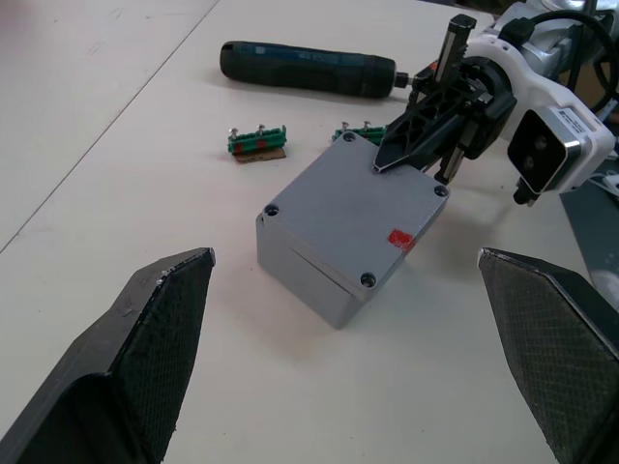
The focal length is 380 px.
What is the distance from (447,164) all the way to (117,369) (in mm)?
251

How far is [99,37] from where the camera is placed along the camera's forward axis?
1.339 feet

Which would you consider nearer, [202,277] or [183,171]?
[202,277]

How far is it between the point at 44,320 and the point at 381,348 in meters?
0.19

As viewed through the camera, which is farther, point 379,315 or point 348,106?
point 348,106

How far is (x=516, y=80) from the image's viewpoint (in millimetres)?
237

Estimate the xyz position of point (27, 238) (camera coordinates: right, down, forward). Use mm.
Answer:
(-179, 6, 240)

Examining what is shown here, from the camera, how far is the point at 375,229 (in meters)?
0.19

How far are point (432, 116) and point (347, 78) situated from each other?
16.2cm

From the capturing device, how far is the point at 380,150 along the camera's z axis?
0.709 feet

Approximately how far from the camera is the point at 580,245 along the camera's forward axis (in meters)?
0.30

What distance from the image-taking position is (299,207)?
19.9 centimetres

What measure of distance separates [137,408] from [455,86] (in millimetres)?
237

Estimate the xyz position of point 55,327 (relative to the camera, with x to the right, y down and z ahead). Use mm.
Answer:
(-138, 53, 206)

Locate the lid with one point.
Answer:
(360,214)

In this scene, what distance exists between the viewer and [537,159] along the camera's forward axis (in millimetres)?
229

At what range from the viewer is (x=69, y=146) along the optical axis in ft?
0.97

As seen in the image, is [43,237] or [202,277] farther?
[43,237]
